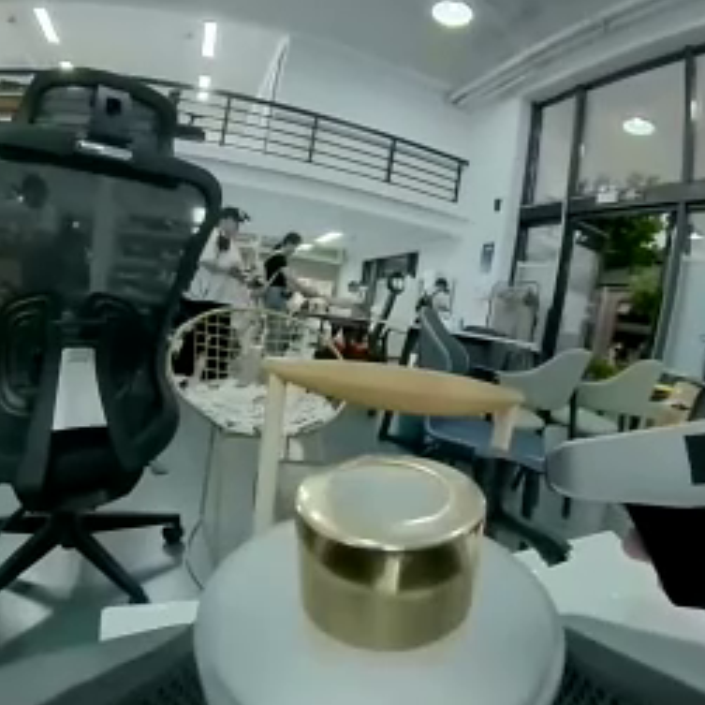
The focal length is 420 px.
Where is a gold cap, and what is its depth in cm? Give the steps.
Location: (391, 529)
Opposite edges: (301, 553), (478, 553)
Size in the image = 478 - 301 = 177 px
Physical size ≈ 2.5 cm
Distance from the camera = focal length * physical size / size in the image = 420 * 2.5 / 177 = 5.9 cm
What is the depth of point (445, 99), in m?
5.81
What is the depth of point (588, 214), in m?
4.95
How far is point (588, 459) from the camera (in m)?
0.17
